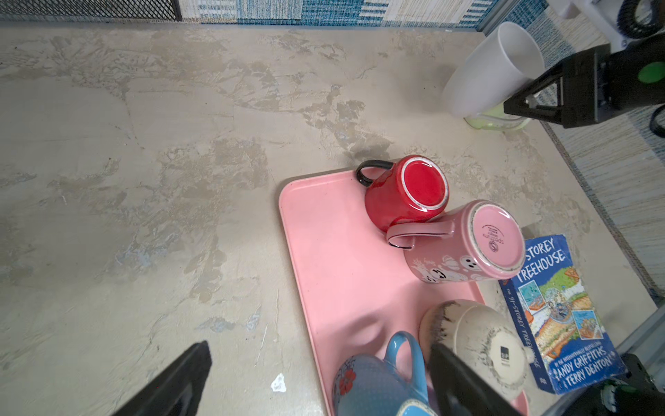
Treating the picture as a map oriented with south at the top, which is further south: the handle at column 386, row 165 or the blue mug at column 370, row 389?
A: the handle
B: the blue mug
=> A
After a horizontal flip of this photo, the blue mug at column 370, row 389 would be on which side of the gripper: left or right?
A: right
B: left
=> B
